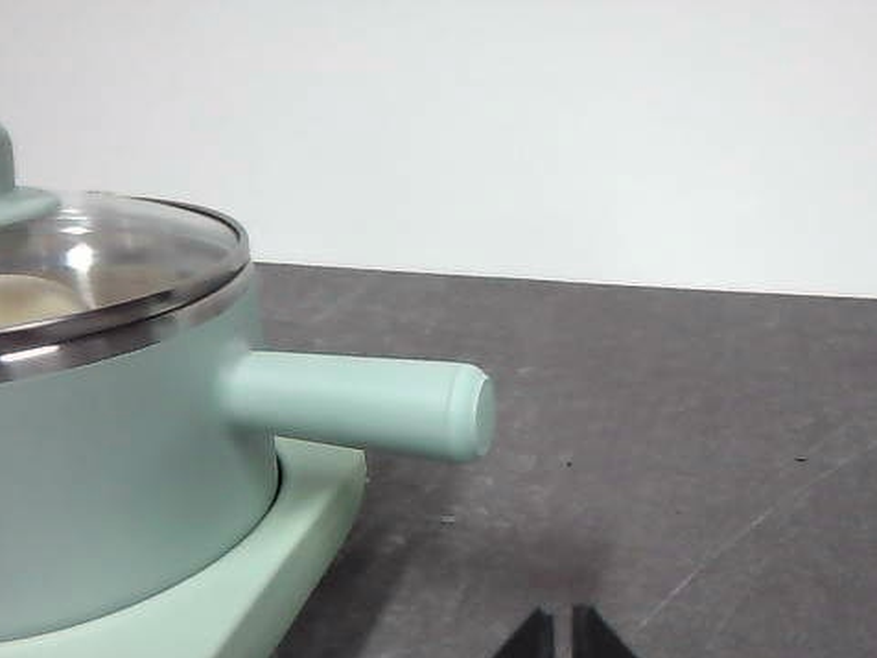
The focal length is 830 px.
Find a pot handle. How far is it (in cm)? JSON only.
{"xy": [422, 408], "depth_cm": 24.9}
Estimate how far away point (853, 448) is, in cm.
47.0
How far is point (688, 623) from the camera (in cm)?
33.8
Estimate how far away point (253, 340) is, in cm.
27.6
